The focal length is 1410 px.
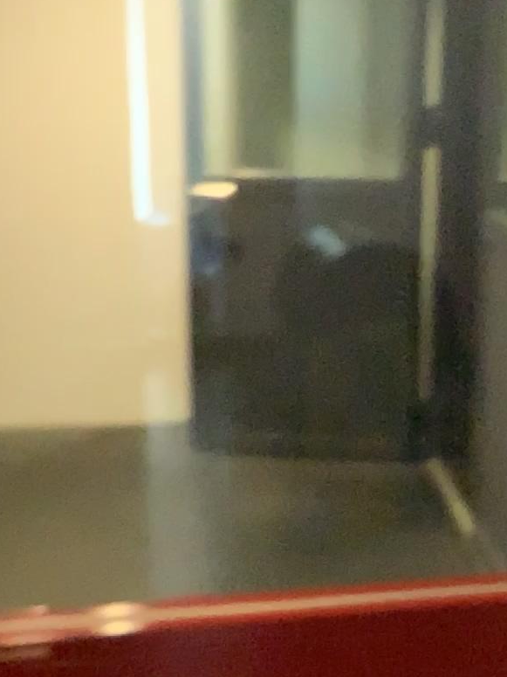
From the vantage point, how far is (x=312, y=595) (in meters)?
1.11

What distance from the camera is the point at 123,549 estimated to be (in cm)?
437

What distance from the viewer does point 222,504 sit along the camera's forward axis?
16.0ft

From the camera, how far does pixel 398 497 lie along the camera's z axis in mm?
4812

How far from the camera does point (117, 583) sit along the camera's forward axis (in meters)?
4.03

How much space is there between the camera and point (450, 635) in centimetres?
114
